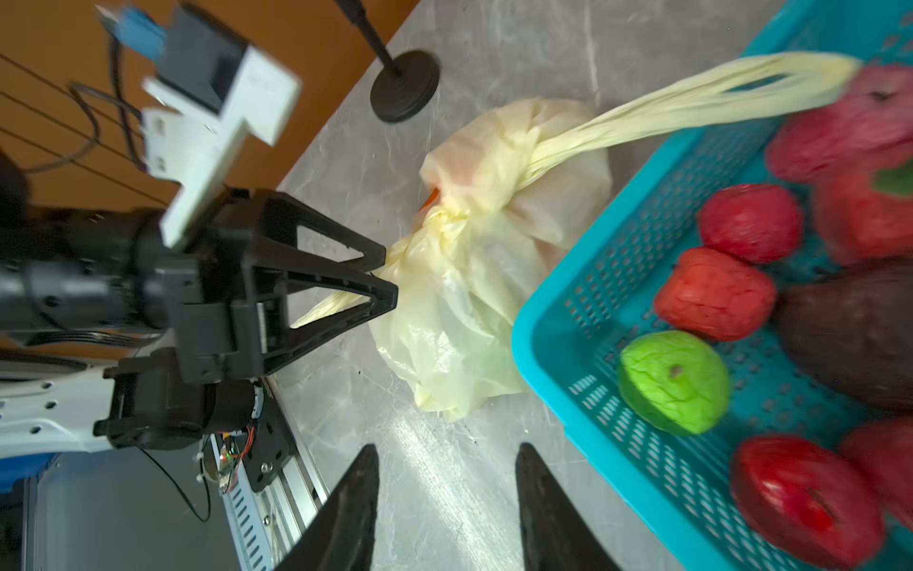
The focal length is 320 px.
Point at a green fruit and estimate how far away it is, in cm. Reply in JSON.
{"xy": [673, 373], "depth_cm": 20.7}
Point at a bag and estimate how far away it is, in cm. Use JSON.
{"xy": [518, 177], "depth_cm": 22.6}
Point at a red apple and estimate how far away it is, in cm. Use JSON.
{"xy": [806, 500], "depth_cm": 17.0}
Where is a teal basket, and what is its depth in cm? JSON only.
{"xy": [587, 310], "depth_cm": 24.5}
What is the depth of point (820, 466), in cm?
17.3
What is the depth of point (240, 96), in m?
0.141
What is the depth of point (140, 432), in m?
0.308
